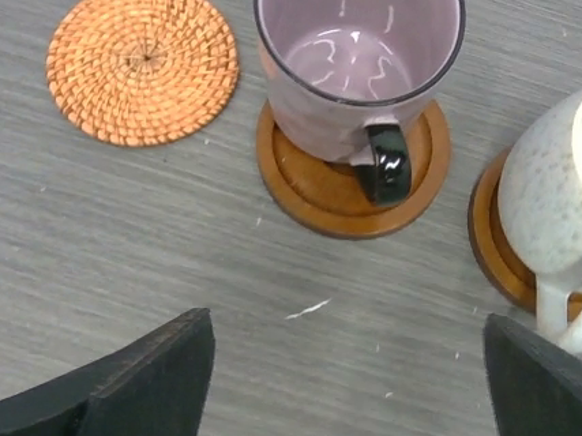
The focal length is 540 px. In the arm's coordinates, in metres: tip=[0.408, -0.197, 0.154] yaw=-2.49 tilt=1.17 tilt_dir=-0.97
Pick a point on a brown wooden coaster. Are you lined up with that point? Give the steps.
Brown wooden coaster: at (498, 260)
Going straight down, the gripper lands at: (314, 367)
Gap right in the image ~ 0.096 m
Gap up in the image ~ 0.058 m
Image right, in the arm's axes = (cos(yaw), sin(yaw)) = (cos(-2.49), sin(-2.49)) = (-0.795, -0.606)
Image up, in the arm's axes = (-sin(yaw), cos(yaw)) = (0.606, -0.795)
Move = gap right * image right + gap up * image up = 0.096 * (-0.795, -0.606) + 0.058 * (0.606, -0.795) = (-0.041, -0.104) m
Goal = tip + move = (0.408, -0.197) + (-0.041, -0.104) = (0.367, -0.301) m
Length of the move = sqrt((-0.041)**2 + (-0.104)**2) = 0.112 m
Lined up (within 0.02 m)? 0.112 >= 0.02, so no
